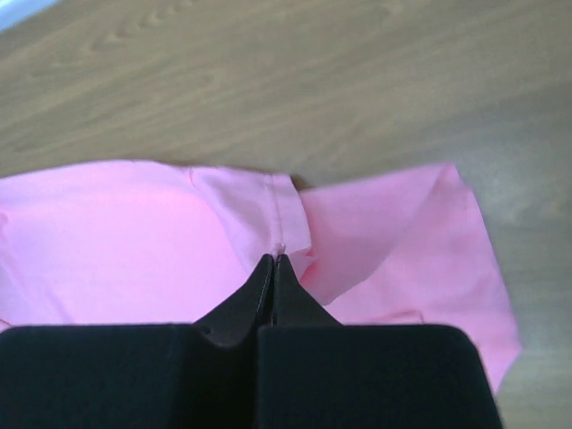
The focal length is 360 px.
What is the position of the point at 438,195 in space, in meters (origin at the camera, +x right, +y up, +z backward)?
(0.107, 0.013, -0.249)

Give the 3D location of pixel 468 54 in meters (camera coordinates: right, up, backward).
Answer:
(0.125, 0.109, -0.241)

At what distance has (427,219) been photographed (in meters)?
0.252

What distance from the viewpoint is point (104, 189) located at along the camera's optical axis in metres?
0.358

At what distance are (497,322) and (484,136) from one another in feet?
0.410

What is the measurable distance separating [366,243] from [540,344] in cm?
12.9

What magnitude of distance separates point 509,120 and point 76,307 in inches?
16.80

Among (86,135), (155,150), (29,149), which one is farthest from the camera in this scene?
(29,149)

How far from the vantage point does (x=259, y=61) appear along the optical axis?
0.976 feet

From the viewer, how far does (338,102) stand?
0.274 metres

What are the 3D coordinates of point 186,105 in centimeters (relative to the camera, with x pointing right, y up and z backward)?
(-9.0, 9.9, -32.4)

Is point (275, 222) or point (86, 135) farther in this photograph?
point (86, 135)

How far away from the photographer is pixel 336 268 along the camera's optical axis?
0.275 metres

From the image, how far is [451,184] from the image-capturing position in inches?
9.67

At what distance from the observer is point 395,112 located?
0.259 metres

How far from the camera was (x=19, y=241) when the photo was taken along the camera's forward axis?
40.9 centimetres

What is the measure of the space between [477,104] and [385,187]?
8.2cm

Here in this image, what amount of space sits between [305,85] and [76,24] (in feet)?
0.887

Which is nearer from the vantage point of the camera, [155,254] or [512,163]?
[512,163]

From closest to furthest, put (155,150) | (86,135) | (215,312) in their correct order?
(215,312), (155,150), (86,135)

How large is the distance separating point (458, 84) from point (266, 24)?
0.523 feet

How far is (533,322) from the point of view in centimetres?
22.9

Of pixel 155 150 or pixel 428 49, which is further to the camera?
pixel 155 150
